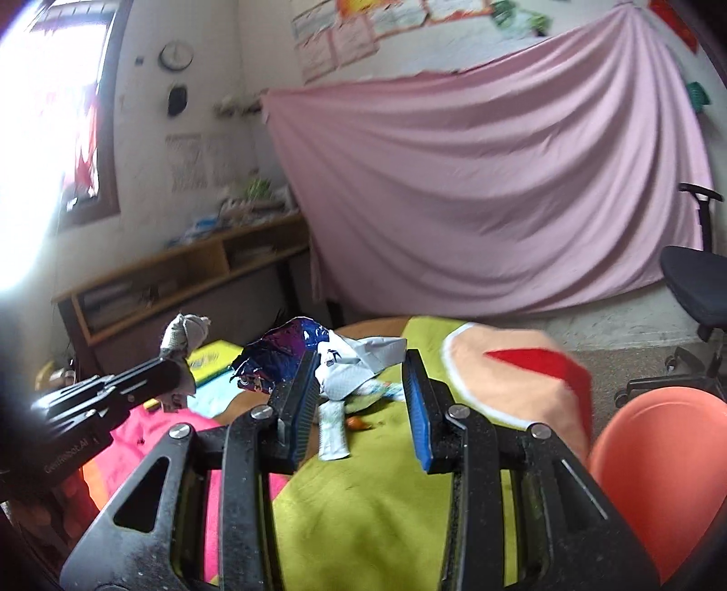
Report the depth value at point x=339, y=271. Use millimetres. Around 1213 millimeters.
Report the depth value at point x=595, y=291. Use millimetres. Around 765 millimeters.
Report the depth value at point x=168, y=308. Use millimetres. Around 682 millimeters.
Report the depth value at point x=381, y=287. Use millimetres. Around 1167 millimeters.
